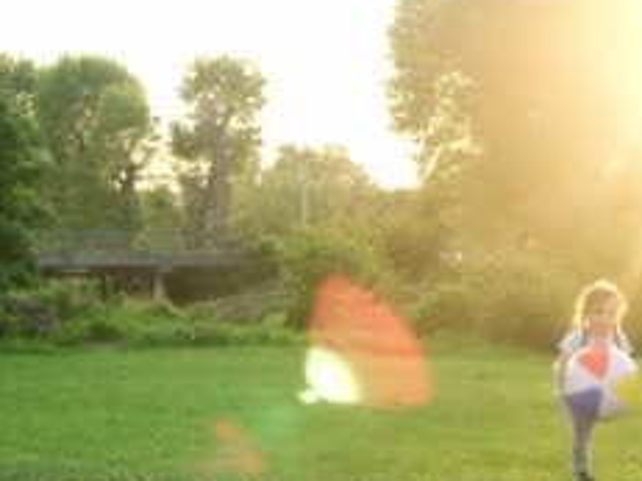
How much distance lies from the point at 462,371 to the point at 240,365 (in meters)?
5.94

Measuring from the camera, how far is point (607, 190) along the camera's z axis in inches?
2278

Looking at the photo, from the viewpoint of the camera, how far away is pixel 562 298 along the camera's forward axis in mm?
39172

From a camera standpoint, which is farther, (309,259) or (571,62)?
(571,62)

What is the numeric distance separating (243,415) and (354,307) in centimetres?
2367

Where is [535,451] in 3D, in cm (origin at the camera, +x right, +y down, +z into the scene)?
(287, 285, 1636)

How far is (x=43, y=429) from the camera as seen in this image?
1941 cm

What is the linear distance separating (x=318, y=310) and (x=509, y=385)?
61.4 feet

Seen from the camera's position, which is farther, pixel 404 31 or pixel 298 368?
pixel 404 31

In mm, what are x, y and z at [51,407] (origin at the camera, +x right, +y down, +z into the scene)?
(-4628, 2911, 22647)

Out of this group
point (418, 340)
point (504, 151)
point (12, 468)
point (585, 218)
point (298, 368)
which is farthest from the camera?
point (504, 151)

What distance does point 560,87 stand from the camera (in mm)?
61283

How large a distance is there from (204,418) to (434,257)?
4648cm

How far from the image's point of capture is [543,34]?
62196 millimetres

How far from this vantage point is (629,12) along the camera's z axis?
201ft

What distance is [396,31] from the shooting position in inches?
2647

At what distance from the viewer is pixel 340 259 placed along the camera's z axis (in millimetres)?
45416

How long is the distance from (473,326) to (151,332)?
1054 centimetres

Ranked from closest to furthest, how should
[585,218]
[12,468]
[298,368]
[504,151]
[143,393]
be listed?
[12,468]
[143,393]
[298,368]
[585,218]
[504,151]

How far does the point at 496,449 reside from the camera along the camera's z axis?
1662 centimetres

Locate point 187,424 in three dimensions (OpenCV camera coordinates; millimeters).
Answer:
(-2065, 2911, 20198)

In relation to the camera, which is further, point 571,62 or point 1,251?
point 571,62

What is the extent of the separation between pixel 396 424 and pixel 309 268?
25.9 m
